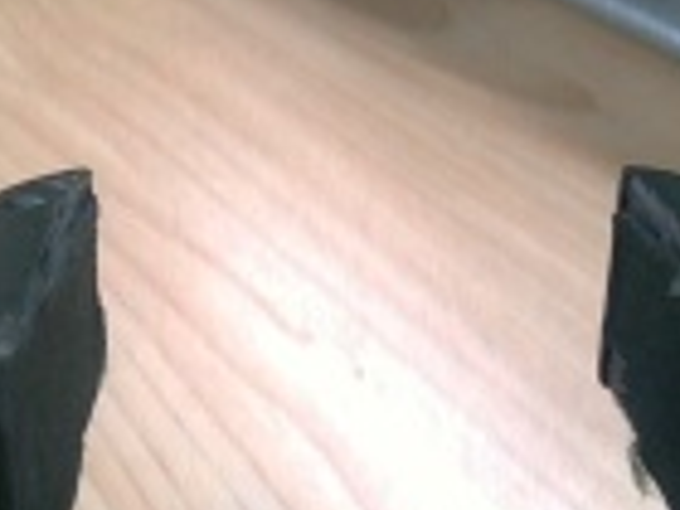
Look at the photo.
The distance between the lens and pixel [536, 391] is 23.1 cm.
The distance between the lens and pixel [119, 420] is 24.1 cm.
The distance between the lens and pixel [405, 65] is 28.9 cm.
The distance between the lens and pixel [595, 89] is 27.4 cm.
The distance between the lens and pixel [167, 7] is 31.8 cm.
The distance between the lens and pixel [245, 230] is 26.5 cm.
